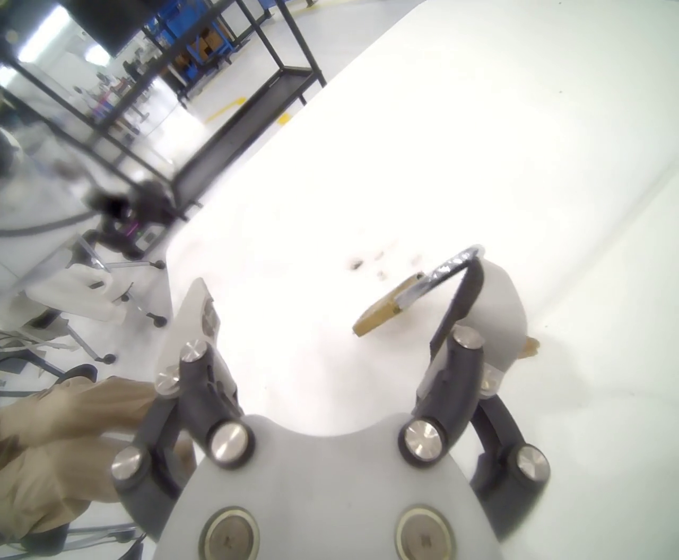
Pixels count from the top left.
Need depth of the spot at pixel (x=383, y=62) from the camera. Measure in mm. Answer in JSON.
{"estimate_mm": 335}
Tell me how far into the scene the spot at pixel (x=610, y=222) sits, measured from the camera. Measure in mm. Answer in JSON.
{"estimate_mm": 139}
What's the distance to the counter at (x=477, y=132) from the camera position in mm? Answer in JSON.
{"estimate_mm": 214}
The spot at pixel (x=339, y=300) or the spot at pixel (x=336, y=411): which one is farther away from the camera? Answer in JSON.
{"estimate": "spot at pixel (x=339, y=300)"}
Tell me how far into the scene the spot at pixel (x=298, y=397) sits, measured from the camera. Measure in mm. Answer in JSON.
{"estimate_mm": 185}
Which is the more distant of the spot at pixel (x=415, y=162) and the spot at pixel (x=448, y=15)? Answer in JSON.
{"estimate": "spot at pixel (x=448, y=15)"}
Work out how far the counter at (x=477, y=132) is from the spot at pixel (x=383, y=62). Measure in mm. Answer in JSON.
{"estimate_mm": 209}
